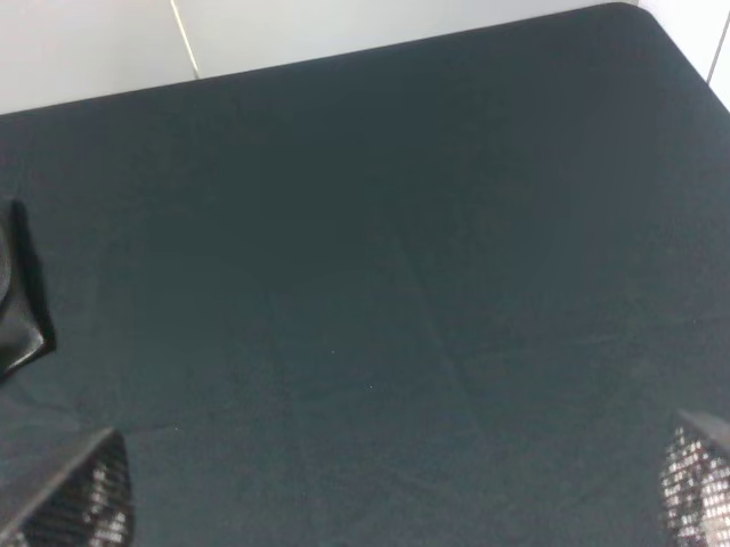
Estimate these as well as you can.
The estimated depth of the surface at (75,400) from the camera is 17.0 in.
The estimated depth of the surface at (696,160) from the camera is 20.1 in.
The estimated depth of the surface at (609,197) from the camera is 19.5 in.
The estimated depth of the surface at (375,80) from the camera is 24.1 in.
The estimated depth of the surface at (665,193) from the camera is 19.4 in.
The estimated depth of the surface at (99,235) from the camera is 20.6 in.
